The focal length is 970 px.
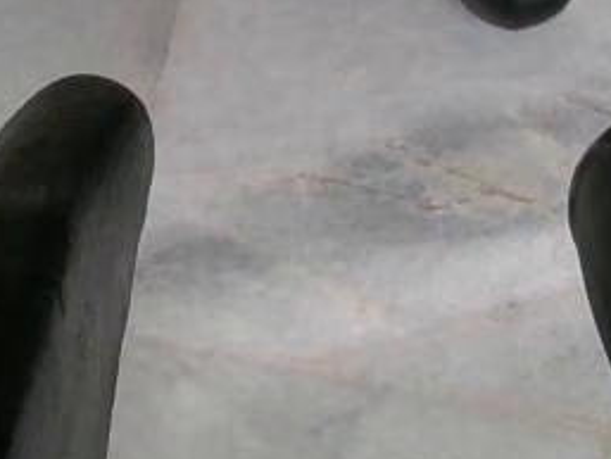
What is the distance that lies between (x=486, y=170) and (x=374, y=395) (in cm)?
16.1

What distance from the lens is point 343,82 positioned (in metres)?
0.524

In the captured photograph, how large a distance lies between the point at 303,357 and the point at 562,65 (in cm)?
23.2

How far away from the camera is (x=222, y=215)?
558 mm

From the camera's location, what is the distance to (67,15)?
508mm

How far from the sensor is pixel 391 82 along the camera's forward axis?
524 millimetres

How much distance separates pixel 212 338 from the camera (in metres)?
0.592

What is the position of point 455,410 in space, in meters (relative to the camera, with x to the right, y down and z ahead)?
(0.093, 0.111, 0.614)

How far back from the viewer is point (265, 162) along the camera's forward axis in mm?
544

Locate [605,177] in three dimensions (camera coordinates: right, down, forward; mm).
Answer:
(31, -5, 99)

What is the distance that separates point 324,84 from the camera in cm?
52.4

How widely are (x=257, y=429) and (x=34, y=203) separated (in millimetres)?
559

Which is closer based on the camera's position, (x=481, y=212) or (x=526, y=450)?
(x=481, y=212)

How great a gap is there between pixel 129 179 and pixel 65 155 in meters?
0.012

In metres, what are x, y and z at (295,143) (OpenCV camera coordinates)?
(-0.005, -0.048, 0.539)

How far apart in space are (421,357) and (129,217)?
515 millimetres

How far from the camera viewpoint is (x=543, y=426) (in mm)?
619

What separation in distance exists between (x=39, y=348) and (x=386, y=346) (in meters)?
0.538

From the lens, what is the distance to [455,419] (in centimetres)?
61.7
